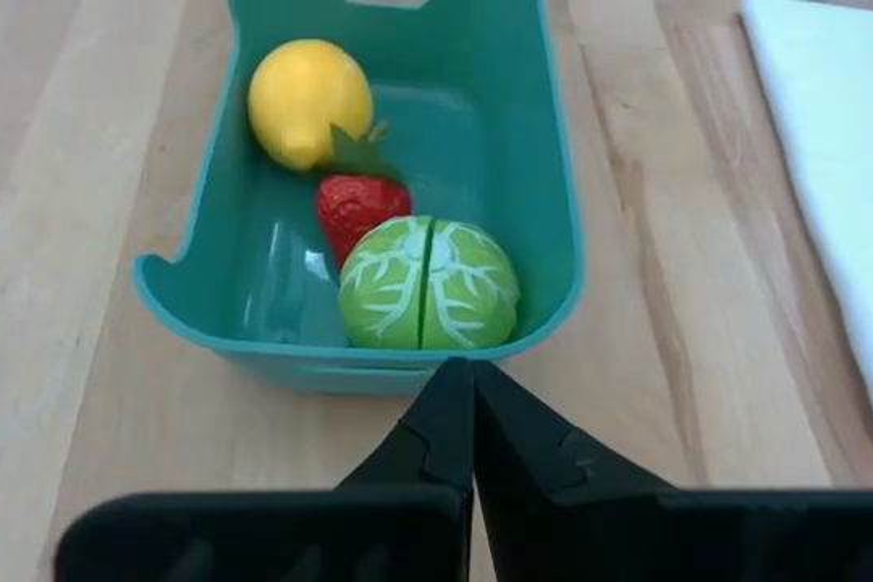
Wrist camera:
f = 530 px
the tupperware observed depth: 20.7 cm
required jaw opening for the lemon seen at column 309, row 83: 4.1 cm
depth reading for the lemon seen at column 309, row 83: 16.4 cm
